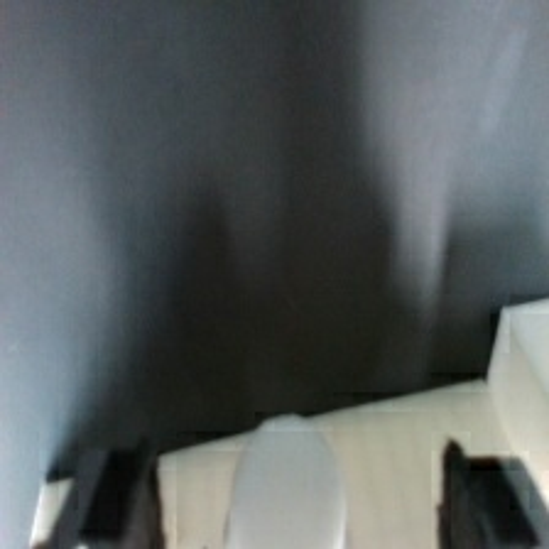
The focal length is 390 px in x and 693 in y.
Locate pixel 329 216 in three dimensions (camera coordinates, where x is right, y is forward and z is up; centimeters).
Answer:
(1.1, 8.4, 0.6)

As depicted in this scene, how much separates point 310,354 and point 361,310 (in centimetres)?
1.4

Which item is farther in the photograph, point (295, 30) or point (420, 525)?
point (420, 525)

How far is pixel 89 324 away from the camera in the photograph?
0.278 ft

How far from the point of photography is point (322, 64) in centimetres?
7.2

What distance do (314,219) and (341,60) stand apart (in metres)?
0.020

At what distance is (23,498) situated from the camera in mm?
101

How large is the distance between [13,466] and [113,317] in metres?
0.039

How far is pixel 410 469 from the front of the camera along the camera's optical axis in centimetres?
9.7

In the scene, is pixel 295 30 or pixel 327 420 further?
pixel 327 420

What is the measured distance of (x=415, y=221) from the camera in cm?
8.8

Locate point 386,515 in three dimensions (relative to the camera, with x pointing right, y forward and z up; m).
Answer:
(0.025, 0.092, -0.033)

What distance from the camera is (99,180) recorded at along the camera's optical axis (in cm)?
7.4

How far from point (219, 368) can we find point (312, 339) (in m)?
0.023

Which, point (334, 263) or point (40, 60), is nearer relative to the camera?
point (40, 60)

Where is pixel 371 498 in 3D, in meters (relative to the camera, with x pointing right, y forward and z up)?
(0.022, 0.094, -0.031)

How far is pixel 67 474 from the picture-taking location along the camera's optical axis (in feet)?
0.326

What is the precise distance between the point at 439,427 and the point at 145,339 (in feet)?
0.248

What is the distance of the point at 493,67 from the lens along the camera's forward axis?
7.7cm

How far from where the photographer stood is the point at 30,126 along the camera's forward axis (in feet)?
0.224
